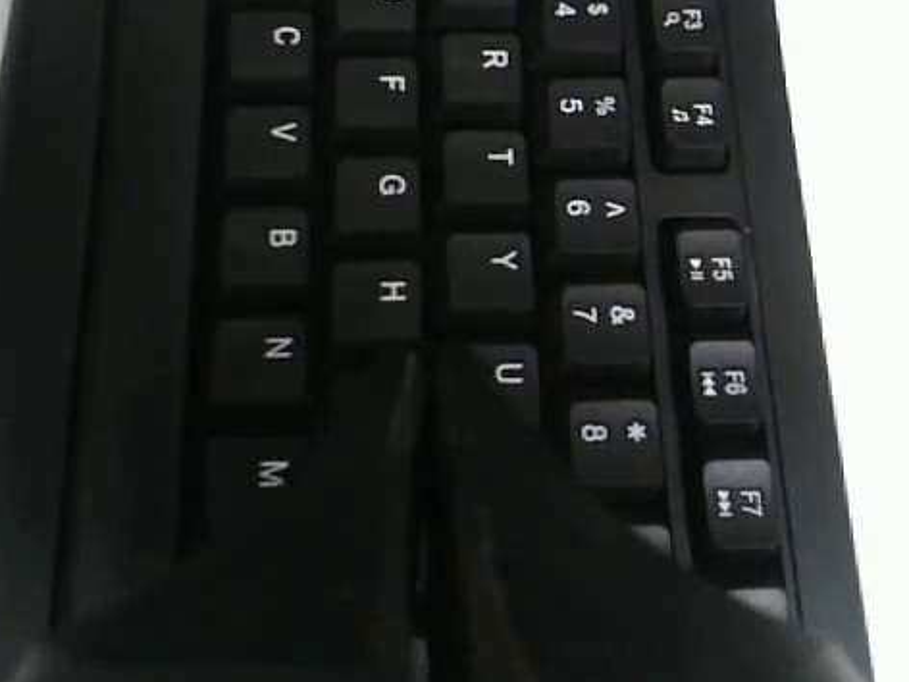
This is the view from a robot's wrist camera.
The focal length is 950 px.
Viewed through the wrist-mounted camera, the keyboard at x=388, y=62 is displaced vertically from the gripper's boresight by 3.7 centimeters up.
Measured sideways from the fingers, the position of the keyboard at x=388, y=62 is 0.6 centimeters left.
